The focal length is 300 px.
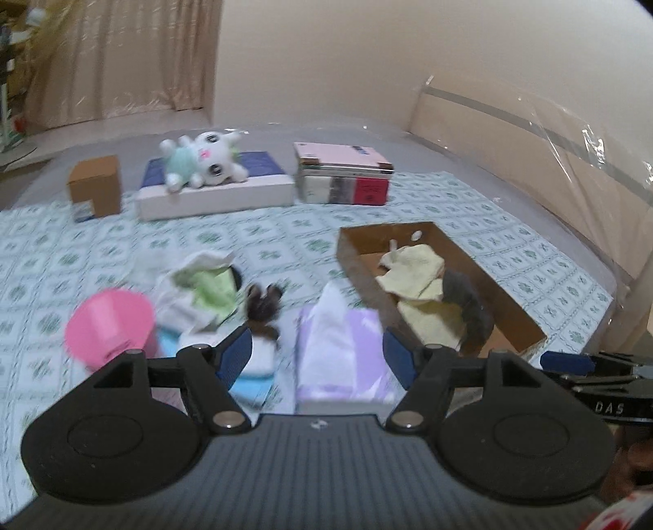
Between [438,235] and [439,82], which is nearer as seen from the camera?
[438,235]

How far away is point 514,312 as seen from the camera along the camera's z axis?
0.41m

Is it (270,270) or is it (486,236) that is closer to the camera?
(270,270)

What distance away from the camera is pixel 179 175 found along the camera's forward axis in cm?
58.3

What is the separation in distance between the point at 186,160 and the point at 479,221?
31.72 inches

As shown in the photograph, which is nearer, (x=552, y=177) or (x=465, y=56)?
(x=552, y=177)

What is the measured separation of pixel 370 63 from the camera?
56.66 inches

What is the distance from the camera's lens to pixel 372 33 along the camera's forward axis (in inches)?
52.05

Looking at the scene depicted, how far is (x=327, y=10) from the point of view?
45.92 inches

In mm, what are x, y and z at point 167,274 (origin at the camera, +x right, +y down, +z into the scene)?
(-223, 25, 415)

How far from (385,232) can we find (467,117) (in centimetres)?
130.4

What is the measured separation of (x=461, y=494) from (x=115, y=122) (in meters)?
2.14

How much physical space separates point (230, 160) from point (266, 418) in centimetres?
64.0

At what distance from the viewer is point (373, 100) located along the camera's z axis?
1.59m

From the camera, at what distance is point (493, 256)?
668mm

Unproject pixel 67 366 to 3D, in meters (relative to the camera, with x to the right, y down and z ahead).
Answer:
(-0.330, 0.143, 0.281)

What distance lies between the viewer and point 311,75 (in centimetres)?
137.0

